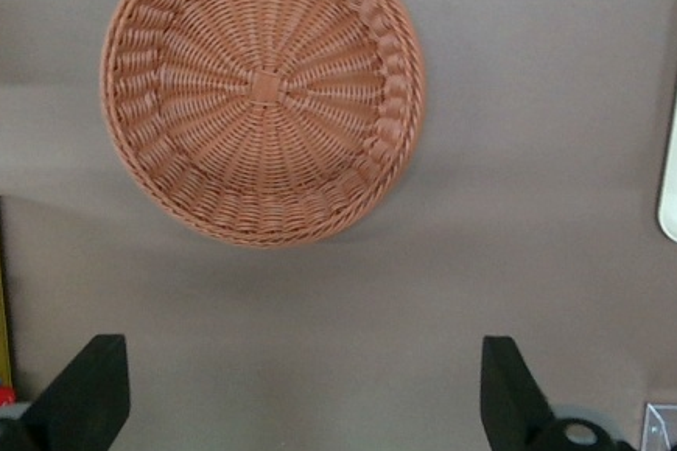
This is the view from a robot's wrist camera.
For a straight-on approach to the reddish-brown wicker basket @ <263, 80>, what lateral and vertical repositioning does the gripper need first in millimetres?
Just 73 mm left and 51 mm up.
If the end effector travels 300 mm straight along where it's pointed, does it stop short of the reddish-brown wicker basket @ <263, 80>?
yep
